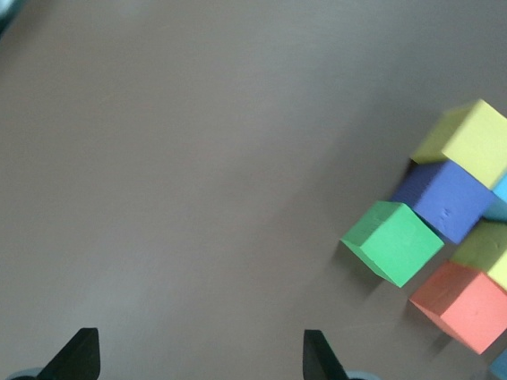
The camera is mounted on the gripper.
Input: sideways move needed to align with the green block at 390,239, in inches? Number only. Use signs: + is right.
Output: +6.9
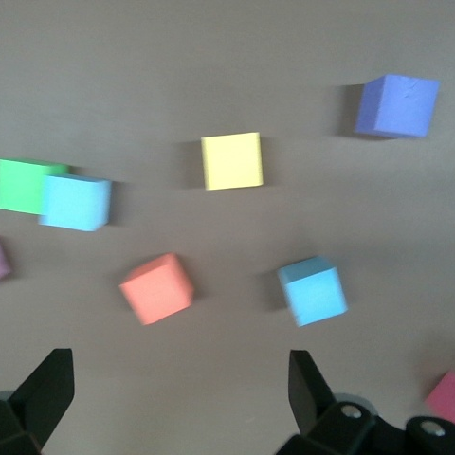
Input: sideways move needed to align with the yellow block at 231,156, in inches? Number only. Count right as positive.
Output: +1.6
